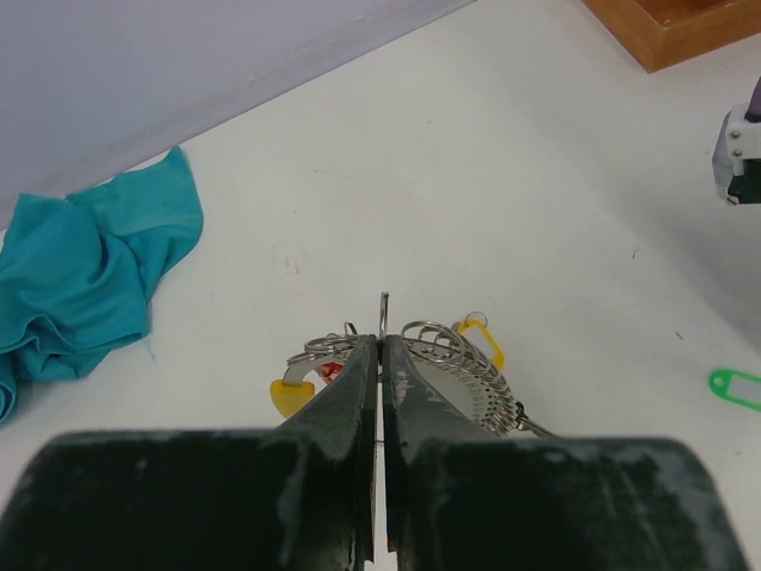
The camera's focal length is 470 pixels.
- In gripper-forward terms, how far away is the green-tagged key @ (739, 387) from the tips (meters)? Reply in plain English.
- Ignoring sideways offset, the green-tagged key @ (739, 387) is ahead of the fingertips along the gripper's pointing direction by 0.064 meters.
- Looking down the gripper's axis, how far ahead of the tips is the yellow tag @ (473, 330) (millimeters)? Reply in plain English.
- The forward offset of the yellow tag @ (473, 330) from the gripper's fingertips along the tool axis is 130 millimeters.
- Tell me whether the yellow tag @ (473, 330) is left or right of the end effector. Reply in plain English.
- The side of the gripper that the yellow tag @ (473, 330) is on is the right.
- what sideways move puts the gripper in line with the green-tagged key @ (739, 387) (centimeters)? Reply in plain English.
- With respect to the gripper tips, the lateral displacement of the green-tagged key @ (739, 387) is 24.4 centimeters to the right.
